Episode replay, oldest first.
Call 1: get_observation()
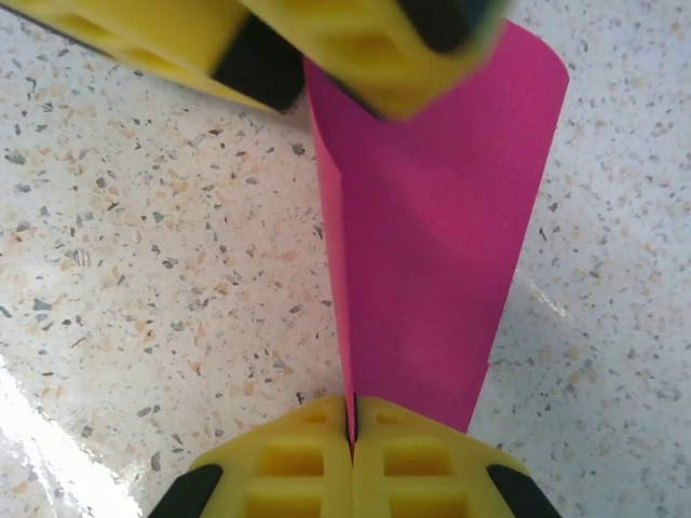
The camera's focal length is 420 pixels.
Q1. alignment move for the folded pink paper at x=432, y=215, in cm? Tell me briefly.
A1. Approximately 2.3cm to the right and 3.1cm up.

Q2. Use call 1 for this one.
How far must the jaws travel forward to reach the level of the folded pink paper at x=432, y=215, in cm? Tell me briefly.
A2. 4.7cm or so.

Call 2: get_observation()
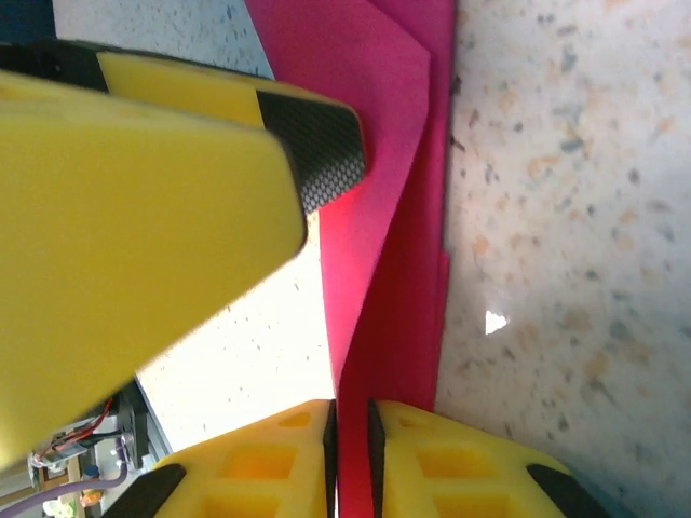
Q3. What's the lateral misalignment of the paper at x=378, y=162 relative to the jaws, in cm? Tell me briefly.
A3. 0.5cm to the right, approximately.

